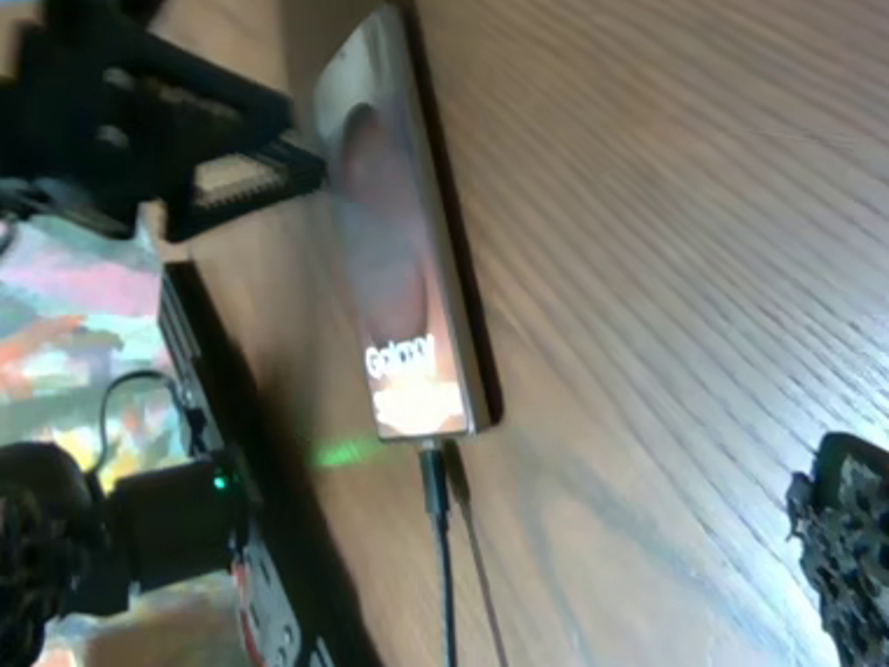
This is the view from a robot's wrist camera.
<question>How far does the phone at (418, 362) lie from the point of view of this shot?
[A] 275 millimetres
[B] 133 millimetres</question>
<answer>[A] 275 millimetres</answer>
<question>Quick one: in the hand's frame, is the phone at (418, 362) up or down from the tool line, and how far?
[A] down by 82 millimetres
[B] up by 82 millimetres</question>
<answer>[A] down by 82 millimetres</answer>
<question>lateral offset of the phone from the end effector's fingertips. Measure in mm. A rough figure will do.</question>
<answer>Right by 6 millimetres</answer>
